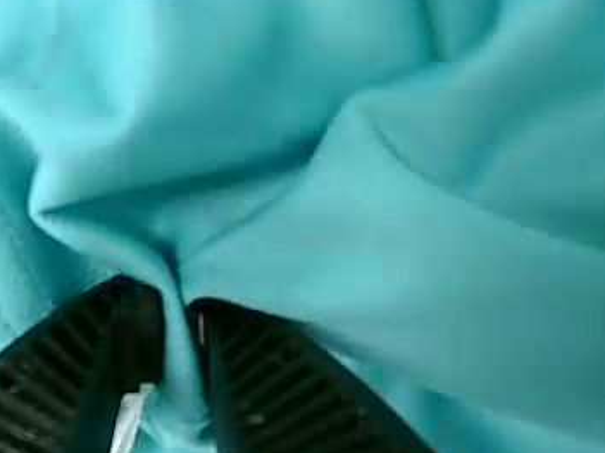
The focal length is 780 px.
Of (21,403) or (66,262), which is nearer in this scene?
(21,403)

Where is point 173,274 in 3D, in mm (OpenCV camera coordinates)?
(-19, 7, 118)

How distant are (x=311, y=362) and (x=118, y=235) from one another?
0.03 meters

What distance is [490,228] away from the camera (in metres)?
0.12

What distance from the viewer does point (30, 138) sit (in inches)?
4.26

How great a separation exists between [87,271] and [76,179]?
2.0cm

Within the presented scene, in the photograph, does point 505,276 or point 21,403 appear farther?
point 505,276

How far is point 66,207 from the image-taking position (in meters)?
0.11

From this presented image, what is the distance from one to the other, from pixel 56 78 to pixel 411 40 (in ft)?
0.17

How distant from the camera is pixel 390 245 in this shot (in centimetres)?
11.6

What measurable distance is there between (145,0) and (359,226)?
0.144ft

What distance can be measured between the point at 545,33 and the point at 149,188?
6.0 centimetres

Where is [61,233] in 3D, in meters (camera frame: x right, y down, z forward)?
(-0.035, 0.001, 0.110)

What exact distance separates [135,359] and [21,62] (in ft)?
0.15

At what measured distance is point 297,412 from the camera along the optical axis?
0.316 feet

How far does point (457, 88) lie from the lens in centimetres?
11.3

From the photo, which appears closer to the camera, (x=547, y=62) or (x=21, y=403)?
(x=21, y=403)

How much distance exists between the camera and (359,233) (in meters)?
0.12

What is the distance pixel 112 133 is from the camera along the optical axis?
0.347ft

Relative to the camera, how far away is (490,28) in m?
0.12

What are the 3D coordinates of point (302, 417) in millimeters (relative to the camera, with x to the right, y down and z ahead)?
(0, 22, 96)
